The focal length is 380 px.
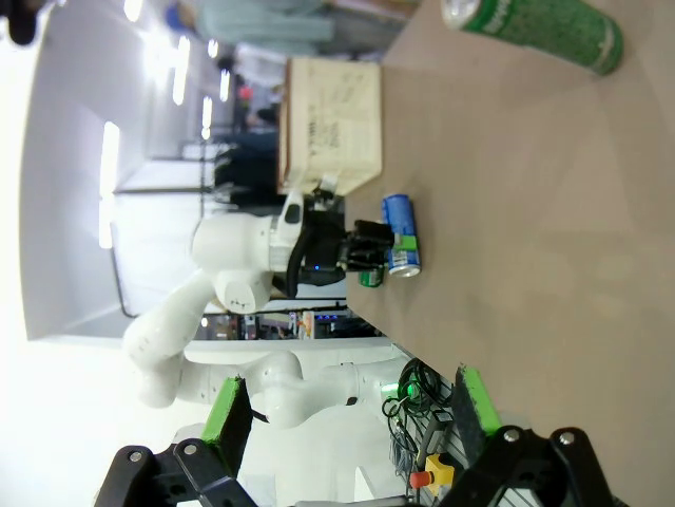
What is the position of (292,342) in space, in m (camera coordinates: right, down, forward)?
(-0.267, 0.472, 2.215)

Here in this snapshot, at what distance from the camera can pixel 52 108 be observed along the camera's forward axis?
70.60 inches

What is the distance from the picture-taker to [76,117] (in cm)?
204.8

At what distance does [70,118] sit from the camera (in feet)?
6.503

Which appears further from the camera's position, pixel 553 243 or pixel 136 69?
pixel 136 69

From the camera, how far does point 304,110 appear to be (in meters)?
0.744

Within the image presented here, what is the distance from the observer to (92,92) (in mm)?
2190

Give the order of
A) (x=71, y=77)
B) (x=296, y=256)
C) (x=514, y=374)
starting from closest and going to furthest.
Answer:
(x=514, y=374)
(x=296, y=256)
(x=71, y=77)

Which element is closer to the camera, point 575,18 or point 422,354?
point 575,18

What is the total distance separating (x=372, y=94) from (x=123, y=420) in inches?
72.05

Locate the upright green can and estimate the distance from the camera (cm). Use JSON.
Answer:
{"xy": [538, 25], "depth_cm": 18.0}

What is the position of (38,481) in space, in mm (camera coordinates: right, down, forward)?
(-1707, 1242, 1435)

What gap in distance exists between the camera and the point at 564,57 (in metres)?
0.205

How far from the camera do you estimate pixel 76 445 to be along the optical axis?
152.0cm

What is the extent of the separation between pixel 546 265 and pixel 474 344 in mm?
164

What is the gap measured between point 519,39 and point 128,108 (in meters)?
3.262

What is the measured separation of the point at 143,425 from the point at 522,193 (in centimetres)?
194.1

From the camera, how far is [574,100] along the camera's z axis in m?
0.262
